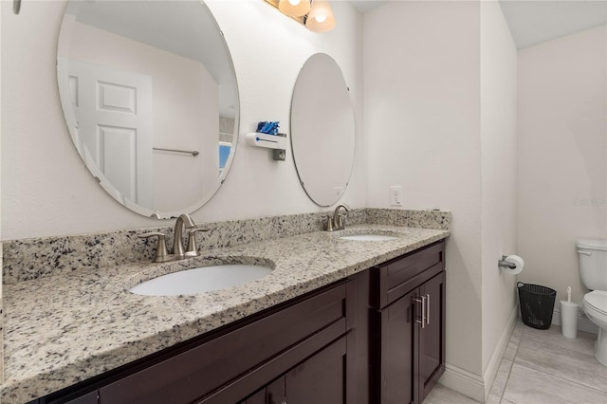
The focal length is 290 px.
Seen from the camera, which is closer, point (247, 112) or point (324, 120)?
point (247, 112)

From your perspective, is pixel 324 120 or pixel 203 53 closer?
pixel 203 53

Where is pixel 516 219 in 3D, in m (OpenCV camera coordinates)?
(1.88, 0.16, 2.58)

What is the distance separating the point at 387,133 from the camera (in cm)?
198

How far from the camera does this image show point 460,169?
1657 mm

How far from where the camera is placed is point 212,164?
1196 mm

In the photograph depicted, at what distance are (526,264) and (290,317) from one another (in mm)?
2753

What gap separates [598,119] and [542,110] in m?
0.37

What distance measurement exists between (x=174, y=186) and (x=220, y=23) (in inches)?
28.4

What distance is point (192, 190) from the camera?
1.13m

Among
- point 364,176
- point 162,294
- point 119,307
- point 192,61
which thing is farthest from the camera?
point 364,176

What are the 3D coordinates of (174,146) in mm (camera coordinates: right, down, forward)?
(-482, -208, 1094)

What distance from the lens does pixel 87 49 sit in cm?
88

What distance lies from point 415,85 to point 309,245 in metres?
1.29

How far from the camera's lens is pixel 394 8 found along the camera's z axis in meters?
1.93

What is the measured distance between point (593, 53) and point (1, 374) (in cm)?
348

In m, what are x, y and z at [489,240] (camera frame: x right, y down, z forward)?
(1.11, 0.23, 1.74)

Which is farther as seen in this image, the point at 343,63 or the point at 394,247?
the point at 343,63

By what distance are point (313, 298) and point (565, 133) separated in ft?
9.00

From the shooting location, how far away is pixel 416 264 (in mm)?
1370

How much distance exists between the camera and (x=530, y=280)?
2564mm

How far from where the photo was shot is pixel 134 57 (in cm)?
98

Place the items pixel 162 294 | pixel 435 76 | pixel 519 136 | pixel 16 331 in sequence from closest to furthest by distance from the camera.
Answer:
pixel 16 331 < pixel 162 294 < pixel 435 76 < pixel 519 136
